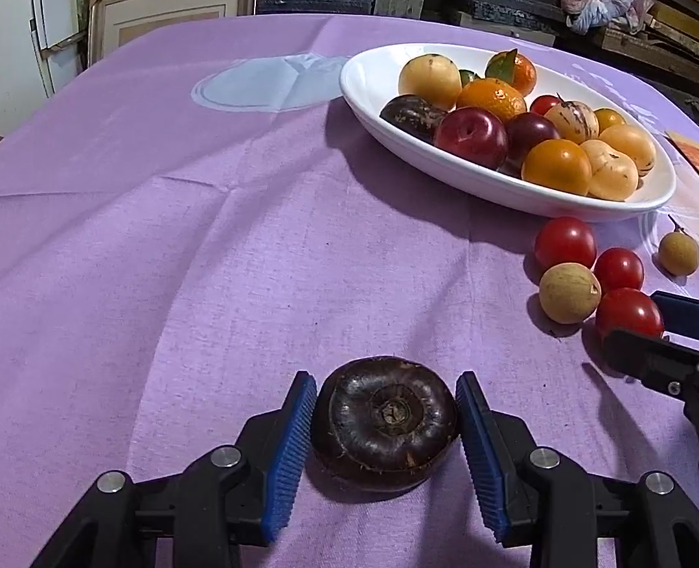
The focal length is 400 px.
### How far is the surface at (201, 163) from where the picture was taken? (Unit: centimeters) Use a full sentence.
Seen from the camera, the surface at (201, 163) lies at a depth of 23.1cm.

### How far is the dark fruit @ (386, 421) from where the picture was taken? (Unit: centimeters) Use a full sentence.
Seen from the camera, the dark fruit @ (386, 421) lies at a depth of 10.5cm.

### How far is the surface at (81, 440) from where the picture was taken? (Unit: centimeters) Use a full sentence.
Seen from the camera, the surface at (81, 440) lies at a depth of 11.6cm.

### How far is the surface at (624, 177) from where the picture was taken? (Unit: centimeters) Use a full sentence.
Seen from the camera, the surface at (624, 177) lies at a depth of 19.0cm.

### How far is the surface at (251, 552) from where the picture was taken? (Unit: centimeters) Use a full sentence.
Seen from the camera, the surface at (251, 552) lies at a depth of 9.9cm.

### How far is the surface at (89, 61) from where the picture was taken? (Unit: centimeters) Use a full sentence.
Seen from the camera, the surface at (89, 61) lies at a depth of 105.0cm.

